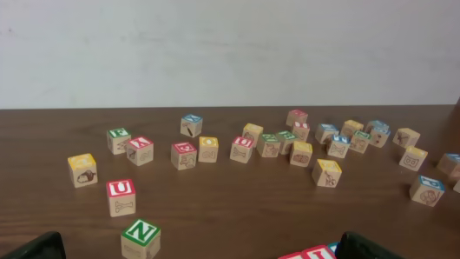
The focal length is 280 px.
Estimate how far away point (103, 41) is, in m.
0.529
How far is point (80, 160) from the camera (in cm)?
37.0
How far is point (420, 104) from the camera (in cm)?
83.2
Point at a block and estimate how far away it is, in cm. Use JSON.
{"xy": [141, 235], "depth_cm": 27.3}
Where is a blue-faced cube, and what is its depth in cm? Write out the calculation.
Location: (191, 122)
Endpoints: (180, 122), (201, 128)
Size in the image = sqrt((201 - 180)**2 + (128 - 122)**2) = 22 px
Physical size ~ 3.9 cm
Distance = focal length * physical size / size in the image = 280 * 3.9 / 22 = 49.6 cm
